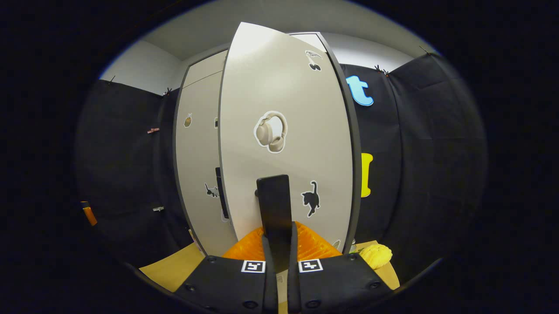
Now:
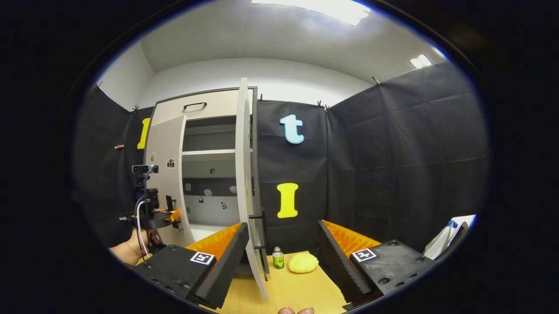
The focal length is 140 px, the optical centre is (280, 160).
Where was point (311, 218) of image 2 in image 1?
[383, 199]
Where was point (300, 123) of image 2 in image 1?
[365, 84]
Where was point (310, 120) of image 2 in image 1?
[374, 83]
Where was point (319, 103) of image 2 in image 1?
[376, 67]
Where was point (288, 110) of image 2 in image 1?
[348, 72]
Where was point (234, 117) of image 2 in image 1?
hidden
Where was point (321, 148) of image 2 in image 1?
[391, 113]
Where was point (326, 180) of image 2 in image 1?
[401, 152]
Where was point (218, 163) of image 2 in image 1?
hidden
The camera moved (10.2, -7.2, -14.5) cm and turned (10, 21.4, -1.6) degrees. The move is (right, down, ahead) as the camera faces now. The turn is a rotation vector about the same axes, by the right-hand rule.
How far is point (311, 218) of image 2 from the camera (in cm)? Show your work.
Same point in image 1: (383, 199)
Lens distortion: too large to triangulate
Depth ≈ 82.5 cm
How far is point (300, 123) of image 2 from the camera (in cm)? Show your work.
Same point in image 1: (365, 84)
Lens distortion: too large to triangulate
Depth ≈ 97.9 cm
